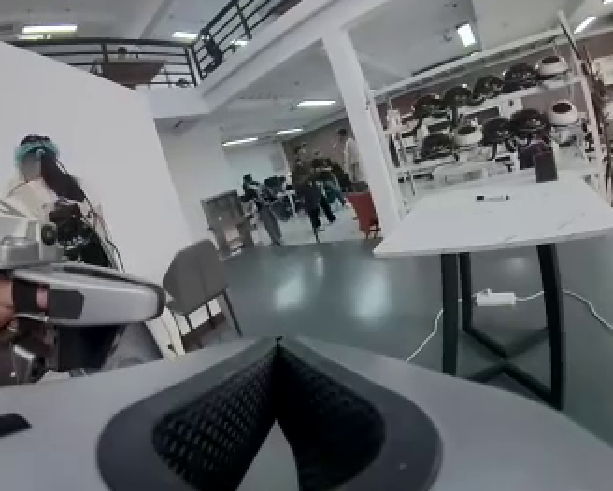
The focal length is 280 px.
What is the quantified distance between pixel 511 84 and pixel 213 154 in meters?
5.01

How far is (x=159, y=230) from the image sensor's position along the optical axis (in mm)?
1949

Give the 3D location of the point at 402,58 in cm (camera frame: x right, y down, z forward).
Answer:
(178.3, -327.7, 427.4)

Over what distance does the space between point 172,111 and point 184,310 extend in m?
3.32

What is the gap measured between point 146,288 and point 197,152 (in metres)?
5.59

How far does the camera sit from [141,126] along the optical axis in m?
1.89

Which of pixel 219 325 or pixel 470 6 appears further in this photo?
pixel 470 6

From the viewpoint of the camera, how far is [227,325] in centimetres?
231.9

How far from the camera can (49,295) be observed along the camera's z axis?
0.468 feet

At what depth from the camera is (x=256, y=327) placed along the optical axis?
2.24m

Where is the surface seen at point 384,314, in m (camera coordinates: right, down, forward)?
(0.523, 0.472, 1.894)

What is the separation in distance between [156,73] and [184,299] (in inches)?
162.21

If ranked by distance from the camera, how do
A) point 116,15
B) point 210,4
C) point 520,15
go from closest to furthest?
1. point 520,15
2. point 116,15
3. point 210,4

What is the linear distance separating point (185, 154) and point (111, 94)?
11.099 ft

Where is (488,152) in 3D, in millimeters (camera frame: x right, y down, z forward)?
(1677, -803, 2261)

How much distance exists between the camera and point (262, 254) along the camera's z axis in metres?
4.50

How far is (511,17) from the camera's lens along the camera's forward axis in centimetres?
321.9

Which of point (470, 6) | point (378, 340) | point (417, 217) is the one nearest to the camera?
point (417, 217)

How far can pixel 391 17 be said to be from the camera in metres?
2.92

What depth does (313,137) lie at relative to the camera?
573.0cm

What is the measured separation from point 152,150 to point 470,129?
115.07 inches

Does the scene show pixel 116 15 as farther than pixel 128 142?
Yes

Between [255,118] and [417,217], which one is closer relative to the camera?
[417,217]
